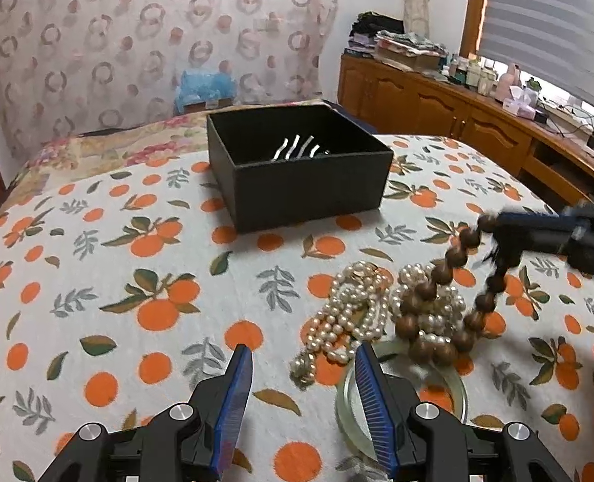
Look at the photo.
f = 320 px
(1) Could you work out the distance between the bedspread at (101, 284) and the black open-topped box at (300, 166)?
Solution: 161 mm
(2) Distance to the surface at (188, 240) exceeds distance to the bedspread at (101, 284) by how much?
Solution: 38 mm
(3) How far is the black open-topped box at (300, 166) from me, looking through this camera?
Solution: 213 mm
(4) how far apart the surface at (72, 100) and the surface at (397, 19)
Solution: 2220 mm
(5) For this image, determine the depth of the surface at (385, 76).
Solution: 1721 mm
(6) Please determine how far apart the surface at (491, 116) and the surface at (188, 240) are.
Solution: 1443 mm
